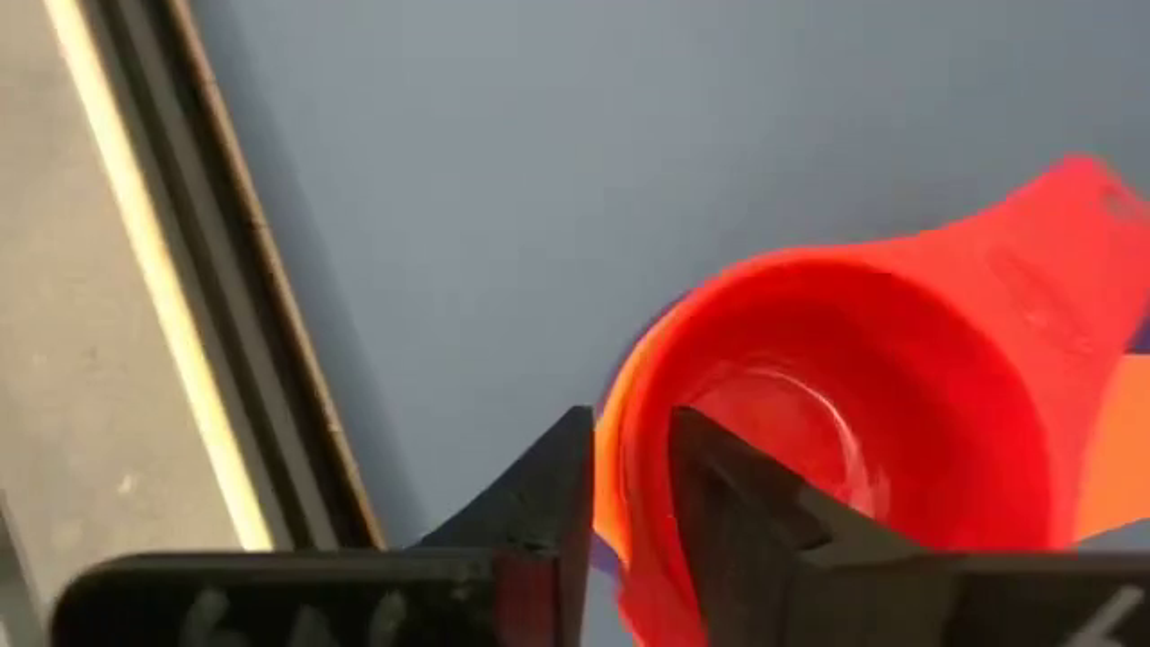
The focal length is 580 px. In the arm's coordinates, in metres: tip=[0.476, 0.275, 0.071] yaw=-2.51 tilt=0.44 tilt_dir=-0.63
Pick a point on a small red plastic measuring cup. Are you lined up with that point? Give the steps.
Small red plastic measuring cup: at (901, 360)
Going straight down, the gripper lands at: (635, 428)
Error right in the picture ≈ 0.054 m
Error up in the picture ≈ 0.013 m
Picture right, in the arm's axes = (cos(yaw), sin(yaw)) = (cos(-2.51), sin(-2.51)) = (-0.807, -0.590)
Picture up, in the arm's axes = (-sin(yaw), cos(yaw)) = (0.590, -0.807)
Move = error right × picture right + error up × picture up = 0.054 × (-0.807, -0.590) + 0.013 × (0.590, -0.807) = (-0.036, -0.042) m
New position = tip + move = (0.476, 0.275) + (-0.036, -0.042) = (0.440, 0.233) m
Distance to move = √((-0.036)² + (-0.042)²) = 0.055 m
Lined up (within 0.02 m)? 0.055 ≥ 0.02, so no
